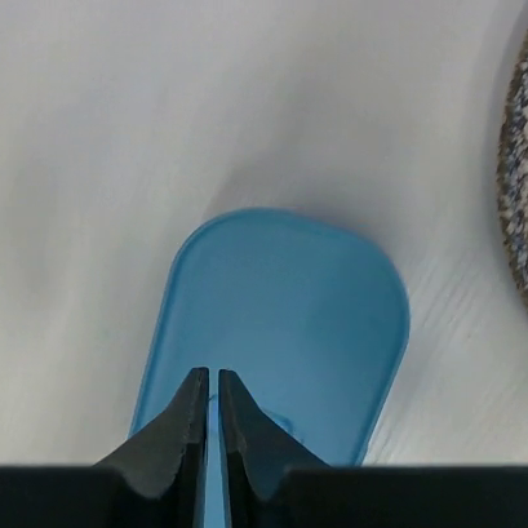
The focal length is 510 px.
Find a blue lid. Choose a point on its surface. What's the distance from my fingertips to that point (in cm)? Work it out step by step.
Where the fingertips would meet: at (212, 381), depth ≈ 14.9 cm
Blue lid: at (283, 300), depth ≈ 20.7 cm
Forward = object depth − fingertip depth = 20.7 − 14.9 = 5.8 cm
Right of the fingertips ≈ 2.8 cm
Down from the fingertips ≈ -2.6 cm
Straight-line distance = √(forward² + right² + down²) = √(5.8² + 2.8² + (-2.6)²) = 6.9 cm
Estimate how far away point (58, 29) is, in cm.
26.5
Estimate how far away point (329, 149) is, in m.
0.236
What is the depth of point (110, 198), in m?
0.274
